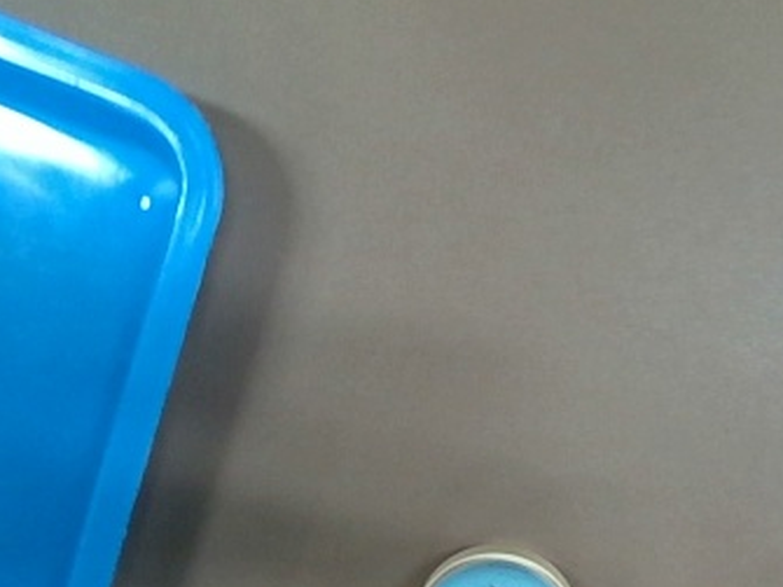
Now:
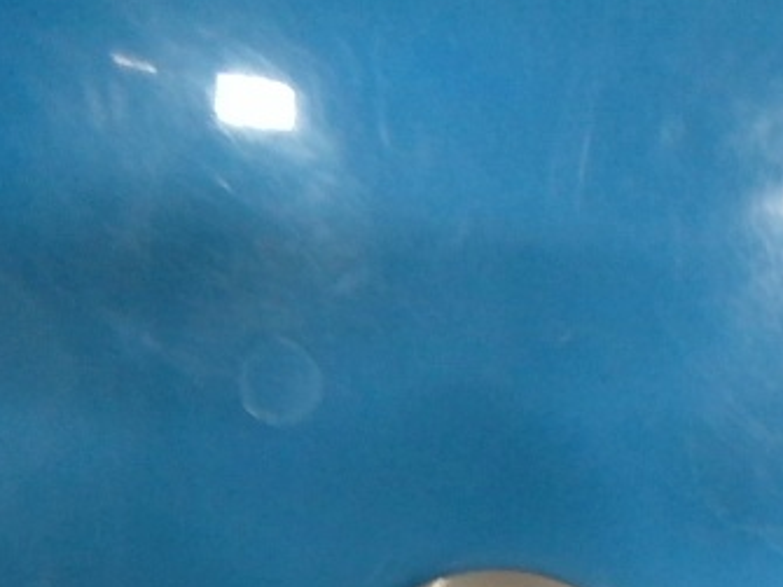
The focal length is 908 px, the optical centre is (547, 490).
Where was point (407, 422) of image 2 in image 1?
out of view
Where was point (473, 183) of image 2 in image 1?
out of view
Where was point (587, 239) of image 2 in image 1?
out of view
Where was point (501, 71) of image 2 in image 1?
out of view
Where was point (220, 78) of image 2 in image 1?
out of view
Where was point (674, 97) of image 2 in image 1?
[5, 221]
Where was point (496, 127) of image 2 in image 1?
out of view
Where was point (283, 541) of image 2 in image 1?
out of view
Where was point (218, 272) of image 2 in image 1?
out of view
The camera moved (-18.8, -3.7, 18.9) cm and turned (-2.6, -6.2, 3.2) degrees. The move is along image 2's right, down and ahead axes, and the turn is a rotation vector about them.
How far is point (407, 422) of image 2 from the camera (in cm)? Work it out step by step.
Same point in image 1: out of view, so can't triangulate
Depth ≈ 17.0 cm
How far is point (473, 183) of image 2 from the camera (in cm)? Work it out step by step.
Same point in image 1: out of view, so can't triangulate
Depth ≈ 15.8 cm
